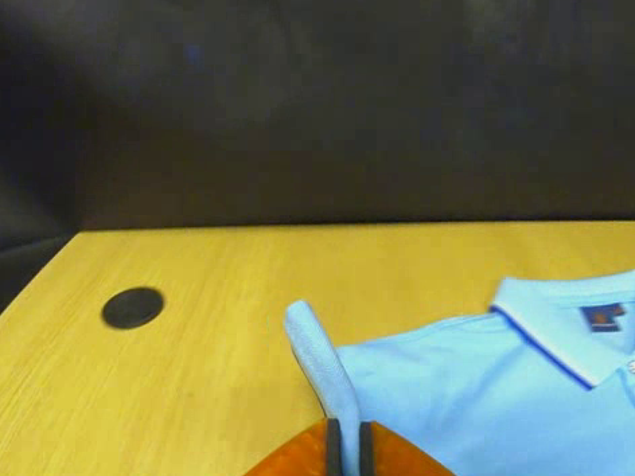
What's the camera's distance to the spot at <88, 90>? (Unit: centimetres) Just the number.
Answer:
31.1
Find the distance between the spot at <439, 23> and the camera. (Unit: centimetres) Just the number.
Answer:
28.6
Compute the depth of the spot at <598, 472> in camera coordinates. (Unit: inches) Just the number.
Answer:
5.6
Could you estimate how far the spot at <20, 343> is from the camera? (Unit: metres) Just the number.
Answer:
0.254
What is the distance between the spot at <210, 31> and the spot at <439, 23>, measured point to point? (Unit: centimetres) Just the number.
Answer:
17.6
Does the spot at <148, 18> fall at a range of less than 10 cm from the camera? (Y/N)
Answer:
N
